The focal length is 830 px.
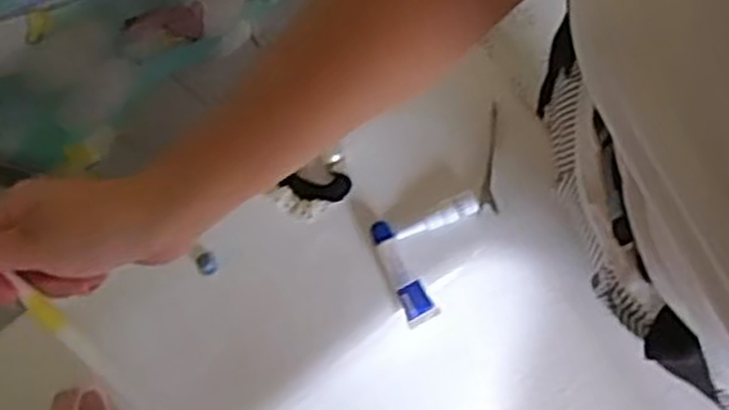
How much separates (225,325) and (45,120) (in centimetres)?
35.3

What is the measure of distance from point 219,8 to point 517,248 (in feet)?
1.630

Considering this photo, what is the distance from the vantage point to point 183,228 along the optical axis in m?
0.471

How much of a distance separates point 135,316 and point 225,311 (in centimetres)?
6.4

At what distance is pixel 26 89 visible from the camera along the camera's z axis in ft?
2.760

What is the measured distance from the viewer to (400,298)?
583 millimetres

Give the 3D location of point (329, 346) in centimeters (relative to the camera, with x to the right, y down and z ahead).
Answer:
(-2.1, 9.9, 59.8)

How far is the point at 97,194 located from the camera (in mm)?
455

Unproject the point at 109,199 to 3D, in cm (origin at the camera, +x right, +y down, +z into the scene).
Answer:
(-12.9, -0.3, 45.6)

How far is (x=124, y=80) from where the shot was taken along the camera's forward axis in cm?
93.4

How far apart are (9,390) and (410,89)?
392 mm

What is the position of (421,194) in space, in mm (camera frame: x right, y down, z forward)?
(43, -8, 593)

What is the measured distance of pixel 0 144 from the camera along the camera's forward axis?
86.3 cm

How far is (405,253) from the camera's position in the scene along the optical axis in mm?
587

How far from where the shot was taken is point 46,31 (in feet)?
2.593

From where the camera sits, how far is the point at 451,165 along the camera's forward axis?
0.596m

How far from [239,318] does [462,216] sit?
202 mm
